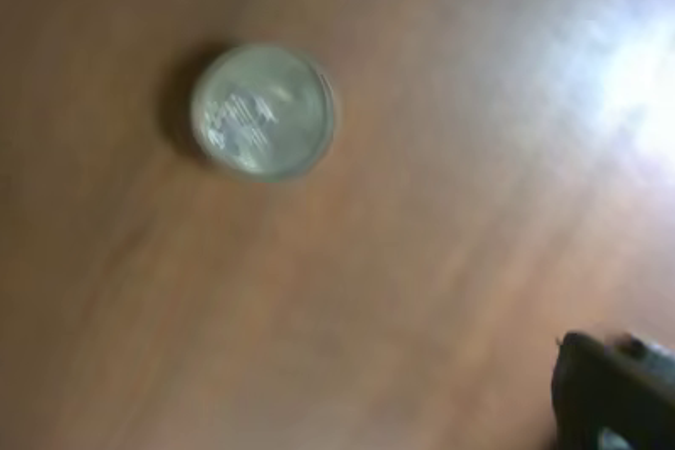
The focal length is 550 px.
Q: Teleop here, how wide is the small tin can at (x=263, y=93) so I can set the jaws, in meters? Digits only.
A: 0.079
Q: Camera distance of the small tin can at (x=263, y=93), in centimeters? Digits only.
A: 30.1
